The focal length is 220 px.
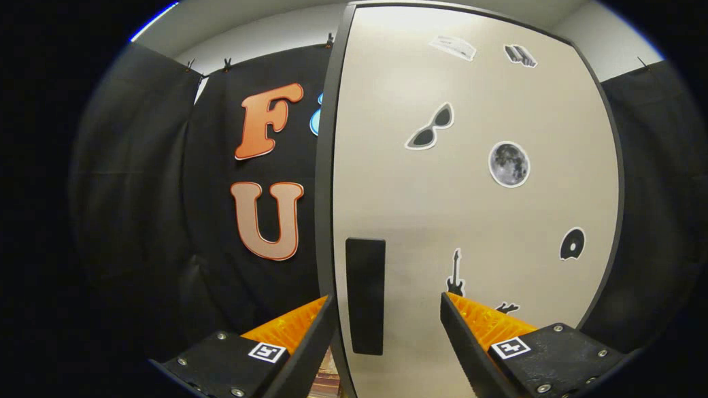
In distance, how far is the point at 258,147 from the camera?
0.784 metres

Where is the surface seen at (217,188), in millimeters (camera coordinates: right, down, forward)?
(-605, -52, 821)

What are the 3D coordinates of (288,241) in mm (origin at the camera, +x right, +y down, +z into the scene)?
(-248, 180, 779)

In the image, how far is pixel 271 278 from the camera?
2.671ft

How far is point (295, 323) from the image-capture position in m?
0.107

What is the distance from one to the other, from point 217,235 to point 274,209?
1.183 feet

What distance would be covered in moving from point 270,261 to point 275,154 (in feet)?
1.552

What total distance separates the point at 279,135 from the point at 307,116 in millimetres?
135

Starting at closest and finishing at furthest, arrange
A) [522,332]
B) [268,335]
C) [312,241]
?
[522,332] < [268,335] < [312,241]

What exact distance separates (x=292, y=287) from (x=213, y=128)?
2.818ft

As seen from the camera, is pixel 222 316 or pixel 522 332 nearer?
pixel 522 332

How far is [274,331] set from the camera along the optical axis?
0.303 feet

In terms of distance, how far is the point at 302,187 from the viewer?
0.762 m

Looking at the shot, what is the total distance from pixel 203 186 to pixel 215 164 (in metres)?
0.122

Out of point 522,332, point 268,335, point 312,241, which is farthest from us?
point 312,241

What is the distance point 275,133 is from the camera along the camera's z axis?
0.778 meters

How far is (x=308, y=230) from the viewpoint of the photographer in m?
0.762

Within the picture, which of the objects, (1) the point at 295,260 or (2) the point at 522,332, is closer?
(2) the point at 522,332

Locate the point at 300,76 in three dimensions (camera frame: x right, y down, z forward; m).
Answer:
(-0.248, -0.581, 0.771)

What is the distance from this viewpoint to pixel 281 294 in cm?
81.4

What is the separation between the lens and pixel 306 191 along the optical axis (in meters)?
0.761

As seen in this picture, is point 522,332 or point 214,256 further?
point 214,256

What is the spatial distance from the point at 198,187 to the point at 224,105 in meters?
0.433
